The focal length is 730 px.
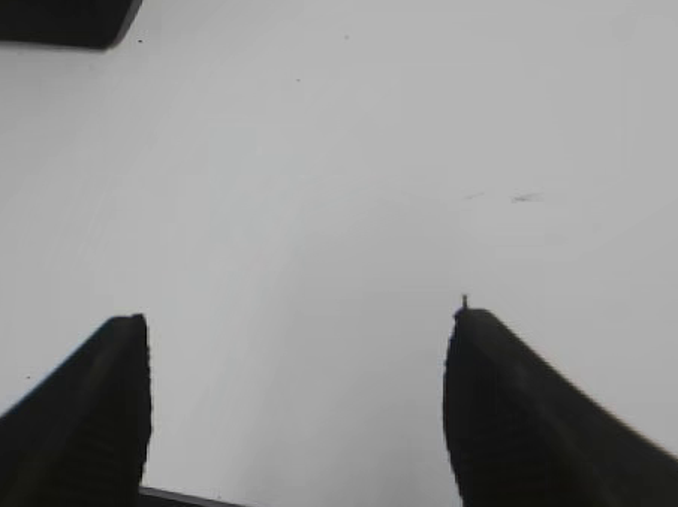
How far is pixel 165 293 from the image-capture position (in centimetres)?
35.1

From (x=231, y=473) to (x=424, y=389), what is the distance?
9.3 centimetres

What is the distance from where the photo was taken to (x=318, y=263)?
0.364m

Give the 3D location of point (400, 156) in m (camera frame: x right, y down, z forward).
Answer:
(0.033, -0.053, 0.398)

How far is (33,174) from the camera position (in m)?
0.376

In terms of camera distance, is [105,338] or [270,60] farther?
[270,60]

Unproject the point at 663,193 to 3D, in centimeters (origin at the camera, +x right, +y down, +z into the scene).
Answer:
(17.2, -3.2, 39.9)

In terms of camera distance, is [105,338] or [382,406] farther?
[382,406]

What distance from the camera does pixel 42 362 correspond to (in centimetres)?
33.1

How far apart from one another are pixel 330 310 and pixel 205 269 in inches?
2.52

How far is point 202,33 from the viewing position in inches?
16.86

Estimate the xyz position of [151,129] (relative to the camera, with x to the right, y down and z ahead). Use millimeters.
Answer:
(-102, -68, 394)

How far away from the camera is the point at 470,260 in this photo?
37.1cm

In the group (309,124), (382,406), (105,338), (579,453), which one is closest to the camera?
(579,453)

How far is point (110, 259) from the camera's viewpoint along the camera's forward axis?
0.357 metres

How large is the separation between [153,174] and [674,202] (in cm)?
27.5

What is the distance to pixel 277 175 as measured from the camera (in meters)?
0.386

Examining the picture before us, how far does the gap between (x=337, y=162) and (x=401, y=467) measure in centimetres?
16.0

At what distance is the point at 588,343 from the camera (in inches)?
13.98

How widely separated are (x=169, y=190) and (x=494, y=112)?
18.6 cm

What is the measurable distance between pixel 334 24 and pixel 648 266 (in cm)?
22.3

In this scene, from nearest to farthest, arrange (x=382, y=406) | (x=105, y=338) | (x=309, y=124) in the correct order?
1. (x=105, y=338)
2. (x=382, y=406)
3. (x=309, y=124)
